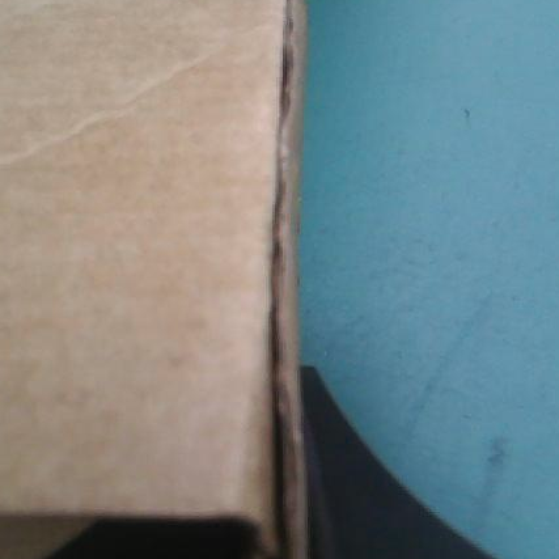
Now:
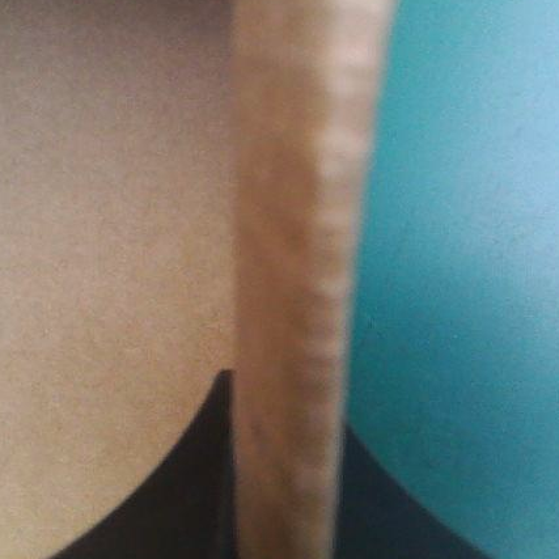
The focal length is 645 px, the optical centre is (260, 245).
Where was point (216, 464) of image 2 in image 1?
on the gripper
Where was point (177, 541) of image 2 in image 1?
on the gripper
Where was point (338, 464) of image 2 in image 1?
on the gripper
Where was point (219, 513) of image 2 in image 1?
on the gripper
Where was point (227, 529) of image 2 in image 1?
on the gripper
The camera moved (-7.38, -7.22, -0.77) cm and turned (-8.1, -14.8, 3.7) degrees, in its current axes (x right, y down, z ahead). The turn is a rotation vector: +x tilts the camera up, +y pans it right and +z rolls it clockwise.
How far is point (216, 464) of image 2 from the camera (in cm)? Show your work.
In image 1: it moves with the camera, so can't triangulate
Depth by eye ~ 8.5 cm
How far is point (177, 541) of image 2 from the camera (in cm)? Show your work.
In image 1: it moves with the camera, so can't triangulate
Depth by eye ~ 6.7 cm
